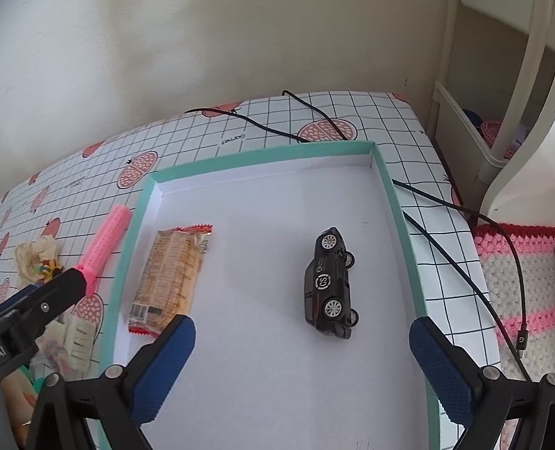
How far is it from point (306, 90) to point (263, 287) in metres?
0.364

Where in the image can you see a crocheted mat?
(542, 282)

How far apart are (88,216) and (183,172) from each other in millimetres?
178

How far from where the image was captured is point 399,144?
0.258 meters

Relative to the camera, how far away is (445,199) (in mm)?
207

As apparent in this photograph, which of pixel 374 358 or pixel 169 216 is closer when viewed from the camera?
pixel 374 358

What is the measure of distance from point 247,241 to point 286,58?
32.8cm

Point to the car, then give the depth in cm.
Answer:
[329, 285], 14.8 cm

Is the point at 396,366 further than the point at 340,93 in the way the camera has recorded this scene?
No

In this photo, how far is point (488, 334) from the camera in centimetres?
13.3

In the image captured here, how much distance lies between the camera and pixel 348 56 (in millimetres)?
347

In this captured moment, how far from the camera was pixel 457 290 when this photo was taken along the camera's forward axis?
0.160 m

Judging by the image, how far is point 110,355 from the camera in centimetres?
15.6

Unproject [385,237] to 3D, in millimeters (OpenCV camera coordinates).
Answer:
(85, 9, 193)

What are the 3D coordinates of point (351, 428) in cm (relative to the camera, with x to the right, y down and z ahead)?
(4.4, 12.9, 12.1)

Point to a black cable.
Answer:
(447, 256)

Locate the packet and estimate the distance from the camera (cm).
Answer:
(169, 277), 18.0 cm

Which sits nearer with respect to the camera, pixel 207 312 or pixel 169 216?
pixel 207 312

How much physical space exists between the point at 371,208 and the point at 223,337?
158 millimetres

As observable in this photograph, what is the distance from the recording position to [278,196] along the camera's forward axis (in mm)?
234

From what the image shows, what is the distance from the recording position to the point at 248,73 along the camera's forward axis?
0.391 metres
